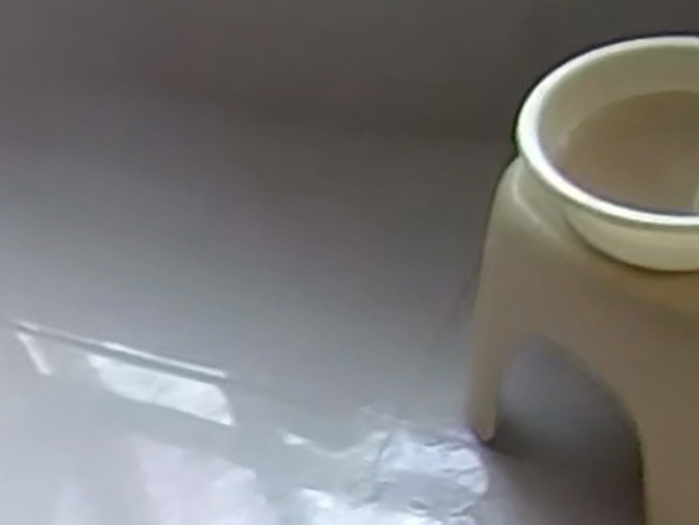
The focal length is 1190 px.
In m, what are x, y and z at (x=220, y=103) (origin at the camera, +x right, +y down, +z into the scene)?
(-0.176, -0.218, 1.642)

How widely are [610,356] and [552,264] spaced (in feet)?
0.304

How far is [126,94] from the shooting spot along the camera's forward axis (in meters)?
1.669

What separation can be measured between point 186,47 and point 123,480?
674 millimetres

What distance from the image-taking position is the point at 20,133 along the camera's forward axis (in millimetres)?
1692

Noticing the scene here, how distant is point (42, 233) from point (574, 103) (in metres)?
0.893

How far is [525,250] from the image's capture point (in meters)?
1.013

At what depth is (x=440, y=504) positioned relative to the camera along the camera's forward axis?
1163mm

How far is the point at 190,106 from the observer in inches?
65.08

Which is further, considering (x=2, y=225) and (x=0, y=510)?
(x=2, y=225)

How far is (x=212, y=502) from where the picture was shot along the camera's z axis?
1.116 meters

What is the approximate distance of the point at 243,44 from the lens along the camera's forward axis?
5.219ft

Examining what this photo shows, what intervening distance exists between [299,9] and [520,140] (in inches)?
26.89

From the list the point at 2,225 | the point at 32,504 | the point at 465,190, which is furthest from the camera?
the point at 2,225

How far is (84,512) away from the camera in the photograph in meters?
1.197

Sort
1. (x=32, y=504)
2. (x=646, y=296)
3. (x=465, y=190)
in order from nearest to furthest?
(x=646, y=296), (x=32, y=504), (x=465, y=190)

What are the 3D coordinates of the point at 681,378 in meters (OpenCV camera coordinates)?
(0.255, 0.089, 0.901)

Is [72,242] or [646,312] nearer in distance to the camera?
[646,312]

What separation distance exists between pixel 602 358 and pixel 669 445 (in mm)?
87

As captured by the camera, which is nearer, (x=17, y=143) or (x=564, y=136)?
(x=564, y=136)

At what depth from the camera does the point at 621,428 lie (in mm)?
957

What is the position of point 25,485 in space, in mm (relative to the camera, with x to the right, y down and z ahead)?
(-335, 231, 1251)

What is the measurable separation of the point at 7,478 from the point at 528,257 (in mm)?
610
